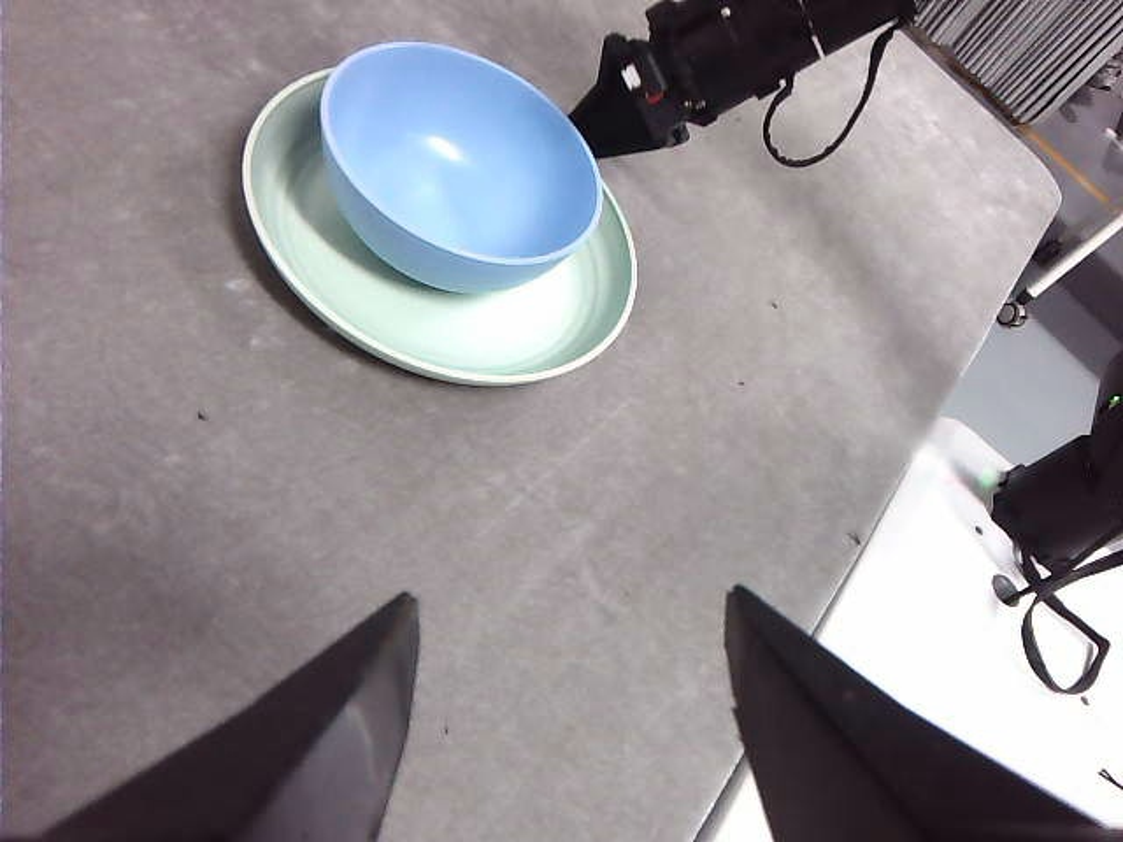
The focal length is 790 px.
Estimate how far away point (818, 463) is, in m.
0.458
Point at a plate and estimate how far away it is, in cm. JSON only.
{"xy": [532, 332], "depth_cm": 41.4}
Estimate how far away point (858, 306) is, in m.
0.559
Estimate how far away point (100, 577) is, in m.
0.271
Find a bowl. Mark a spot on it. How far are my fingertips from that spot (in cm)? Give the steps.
Where the fingertips would meet: at (580, 613), depth ≈ 12.3 cm
Bowl: at (462, 174), depth ≈ 44.0 cm
Ahead = object depth − fingertip depth = 44.0 − 12.3 = 31.7 cm
Right of the fingertips ≈ -6.3 cm
Down from the fingertips ≈ -16.6 cm
Straight-line distance = √(ahead² + right² + down²) = √(31.7² + (-6.3)² + (-16.6)²) = 36.3 cm
